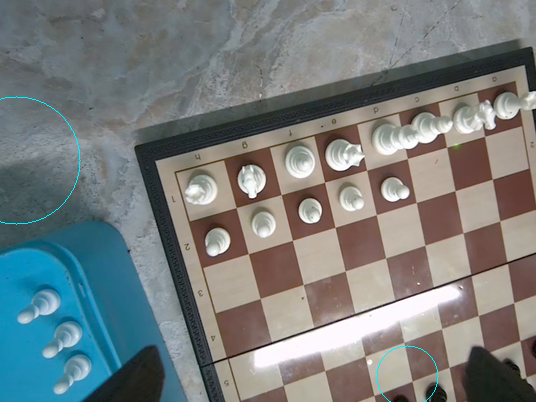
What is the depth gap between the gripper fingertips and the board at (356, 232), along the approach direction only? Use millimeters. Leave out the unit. 124
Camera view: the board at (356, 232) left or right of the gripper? right
